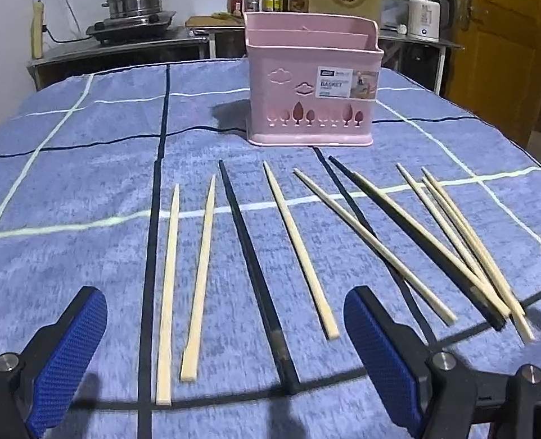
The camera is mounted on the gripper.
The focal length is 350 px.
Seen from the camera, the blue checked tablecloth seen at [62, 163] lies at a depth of 12.7 inches.
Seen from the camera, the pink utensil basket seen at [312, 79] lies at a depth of 13.2 inches.
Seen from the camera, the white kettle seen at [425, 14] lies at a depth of 45.4 inches.
